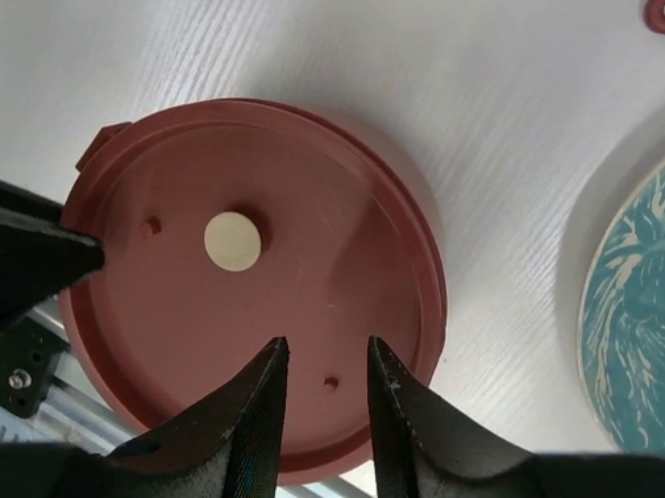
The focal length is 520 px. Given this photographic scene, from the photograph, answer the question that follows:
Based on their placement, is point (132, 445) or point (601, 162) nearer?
point (132, 445)

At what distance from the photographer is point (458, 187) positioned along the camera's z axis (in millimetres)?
253

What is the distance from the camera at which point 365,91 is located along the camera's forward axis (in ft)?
0.82

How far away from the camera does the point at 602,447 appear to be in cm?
27.0

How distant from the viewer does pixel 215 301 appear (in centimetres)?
19.2

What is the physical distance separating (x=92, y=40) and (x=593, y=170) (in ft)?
0.85

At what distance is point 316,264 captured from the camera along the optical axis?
178mm

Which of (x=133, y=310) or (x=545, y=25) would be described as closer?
(x=133, y=310)

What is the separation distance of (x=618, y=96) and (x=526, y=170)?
49mm

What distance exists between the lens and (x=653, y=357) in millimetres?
241

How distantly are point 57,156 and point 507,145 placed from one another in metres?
0.25

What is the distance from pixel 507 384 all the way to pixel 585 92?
14.9 cm

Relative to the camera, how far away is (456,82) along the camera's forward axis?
0.24 m

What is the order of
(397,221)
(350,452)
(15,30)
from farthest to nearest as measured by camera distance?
1. (15,30)
2. (350,452)
3. (397,221)

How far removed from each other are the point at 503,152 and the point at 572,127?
31mm

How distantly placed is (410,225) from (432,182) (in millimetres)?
100

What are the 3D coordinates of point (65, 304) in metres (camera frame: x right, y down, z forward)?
(-0.103, 0.022, 0.197)

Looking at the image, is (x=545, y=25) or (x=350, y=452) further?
(x=545, y=25)

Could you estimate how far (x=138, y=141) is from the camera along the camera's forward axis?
0.568 ft

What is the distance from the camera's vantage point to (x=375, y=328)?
0.592 feet

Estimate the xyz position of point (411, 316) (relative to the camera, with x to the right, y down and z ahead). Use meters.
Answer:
(0.027, 0.023, 0.175)

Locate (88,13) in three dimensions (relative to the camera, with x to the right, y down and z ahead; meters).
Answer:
(-0.126, -0.121, 0.271)

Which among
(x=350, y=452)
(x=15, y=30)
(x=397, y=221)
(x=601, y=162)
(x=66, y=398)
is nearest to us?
(x=397, y=221)
